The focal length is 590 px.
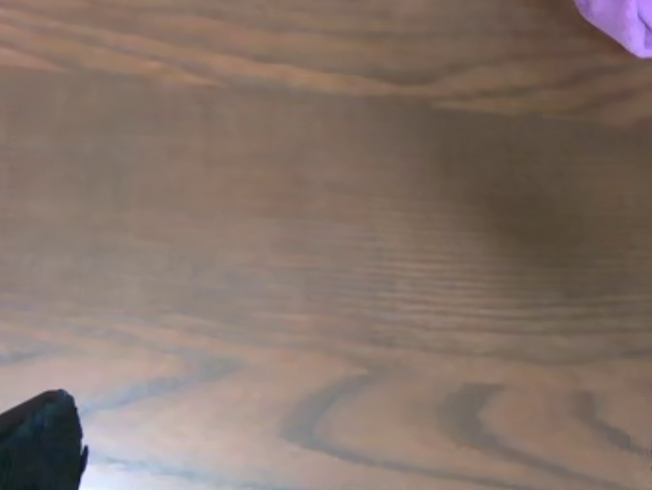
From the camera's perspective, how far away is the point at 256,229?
0.37 m

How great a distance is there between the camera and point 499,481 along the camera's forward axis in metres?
0.34

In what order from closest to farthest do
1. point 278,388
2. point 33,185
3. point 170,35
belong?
point 278,388 → point 33,185 → point 170,35

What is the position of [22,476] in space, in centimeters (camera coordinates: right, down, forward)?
(-4.1, 3.2, 8.4)

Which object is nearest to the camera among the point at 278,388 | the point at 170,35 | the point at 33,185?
the point at 278,388

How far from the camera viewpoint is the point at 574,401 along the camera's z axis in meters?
0.35

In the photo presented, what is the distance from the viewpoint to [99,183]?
14.89 inches

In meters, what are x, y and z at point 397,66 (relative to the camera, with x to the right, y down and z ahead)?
(0.050, -0.123, 0.403)

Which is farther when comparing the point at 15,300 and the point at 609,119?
the point at 609,119

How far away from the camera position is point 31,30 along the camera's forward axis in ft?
1.32

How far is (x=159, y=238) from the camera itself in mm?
371

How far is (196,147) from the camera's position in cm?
38.5

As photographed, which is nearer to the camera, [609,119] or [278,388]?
[278,388]

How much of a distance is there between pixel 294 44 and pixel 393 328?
0.20 m

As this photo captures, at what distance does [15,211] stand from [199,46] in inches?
6.19

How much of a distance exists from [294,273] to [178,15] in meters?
0.20

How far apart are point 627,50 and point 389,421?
309 mm

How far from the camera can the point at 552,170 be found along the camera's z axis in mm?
387

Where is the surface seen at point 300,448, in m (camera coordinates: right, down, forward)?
(-0.014, 0.116, 0.343)

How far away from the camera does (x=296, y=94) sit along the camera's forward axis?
39.6 cm

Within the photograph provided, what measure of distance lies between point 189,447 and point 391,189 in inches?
7.70

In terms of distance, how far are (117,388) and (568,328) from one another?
273mm
